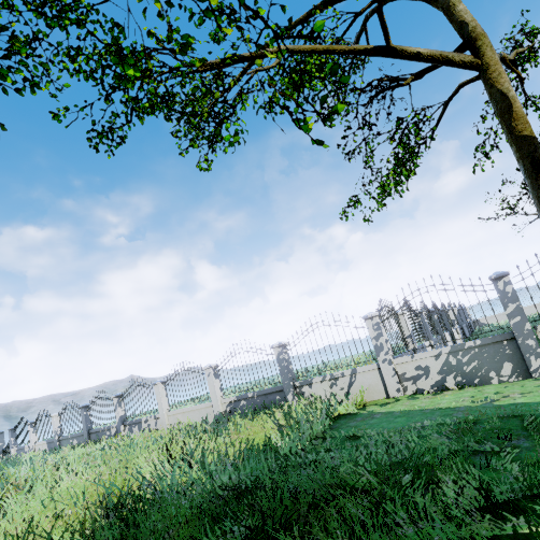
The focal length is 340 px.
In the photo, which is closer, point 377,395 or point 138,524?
point 138,524

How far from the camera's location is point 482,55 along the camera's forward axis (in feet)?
52.3

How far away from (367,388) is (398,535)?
727 cm

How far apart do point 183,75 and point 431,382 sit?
10790 millimetres

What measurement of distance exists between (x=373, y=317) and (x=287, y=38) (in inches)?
265

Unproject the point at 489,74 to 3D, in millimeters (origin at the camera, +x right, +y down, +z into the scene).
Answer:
(9386, -8246, 15637)

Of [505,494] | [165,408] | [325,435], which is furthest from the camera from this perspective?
[165,408]

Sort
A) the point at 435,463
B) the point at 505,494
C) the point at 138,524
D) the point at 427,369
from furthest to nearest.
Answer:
1. the point at 427,369
2. the point at 138,524
3. the point at 435,463
4. the point at 505,494

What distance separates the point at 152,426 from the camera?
14.4 metres

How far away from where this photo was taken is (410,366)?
29.3 ft

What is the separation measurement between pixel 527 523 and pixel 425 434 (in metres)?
2.31

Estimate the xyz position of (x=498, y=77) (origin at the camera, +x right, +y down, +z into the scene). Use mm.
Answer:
(9620, -7996, 15419)

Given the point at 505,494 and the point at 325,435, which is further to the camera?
the point at 325,435

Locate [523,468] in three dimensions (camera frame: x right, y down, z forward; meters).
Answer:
(2.47, 1.95, 3.28)

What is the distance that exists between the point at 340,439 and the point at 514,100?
15.9 meters

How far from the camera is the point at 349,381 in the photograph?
9.79 metres

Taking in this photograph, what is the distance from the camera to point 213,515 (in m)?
3.69

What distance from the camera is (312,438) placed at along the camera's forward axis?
6738mm

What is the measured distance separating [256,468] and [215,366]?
25.8ft

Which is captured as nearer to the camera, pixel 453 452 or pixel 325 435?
pixel 453 452

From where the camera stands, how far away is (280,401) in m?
11.0

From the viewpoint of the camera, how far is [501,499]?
2.83m

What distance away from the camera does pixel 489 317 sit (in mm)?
32410
